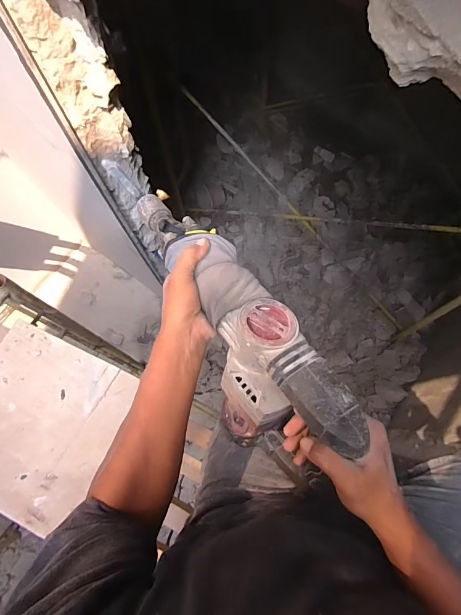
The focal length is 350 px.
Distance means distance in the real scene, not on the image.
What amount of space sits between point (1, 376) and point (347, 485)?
0.712 meters

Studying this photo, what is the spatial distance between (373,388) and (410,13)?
7.733ft

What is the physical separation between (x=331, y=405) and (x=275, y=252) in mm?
2631

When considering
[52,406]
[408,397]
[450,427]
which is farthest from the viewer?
[408,397]

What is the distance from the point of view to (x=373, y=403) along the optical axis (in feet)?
7.606

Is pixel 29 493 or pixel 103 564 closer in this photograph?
pixel 103 564

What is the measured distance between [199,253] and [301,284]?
7.604 feet

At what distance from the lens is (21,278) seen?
248.6 cm

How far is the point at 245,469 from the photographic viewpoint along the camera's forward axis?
554 millimetres

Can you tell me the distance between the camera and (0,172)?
191.4 centimetres

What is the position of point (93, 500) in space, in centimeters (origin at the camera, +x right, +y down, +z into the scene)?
(-14.2, 20.1, 36.3)

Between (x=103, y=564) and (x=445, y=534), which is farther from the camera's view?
(x=445, y=534)

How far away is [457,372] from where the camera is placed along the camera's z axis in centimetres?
185.6

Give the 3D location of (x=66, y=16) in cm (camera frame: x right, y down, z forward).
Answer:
(-35.2, -62.3, 74.8)

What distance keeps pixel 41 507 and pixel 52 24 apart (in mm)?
973

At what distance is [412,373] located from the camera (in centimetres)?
236.0

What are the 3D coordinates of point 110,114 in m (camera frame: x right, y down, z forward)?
(-0.342, -0.549, 0.991)

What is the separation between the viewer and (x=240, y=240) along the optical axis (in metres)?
2.784

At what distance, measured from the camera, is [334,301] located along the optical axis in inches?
103.33

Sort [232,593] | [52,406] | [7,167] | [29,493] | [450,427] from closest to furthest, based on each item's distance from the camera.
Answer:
[232,593] < [29,493] < [52,406] < [450,427] < [7,167]

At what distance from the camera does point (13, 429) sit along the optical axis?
2.280 ft

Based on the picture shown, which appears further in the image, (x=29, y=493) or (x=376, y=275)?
(x=376, y=275)

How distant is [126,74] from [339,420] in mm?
2565
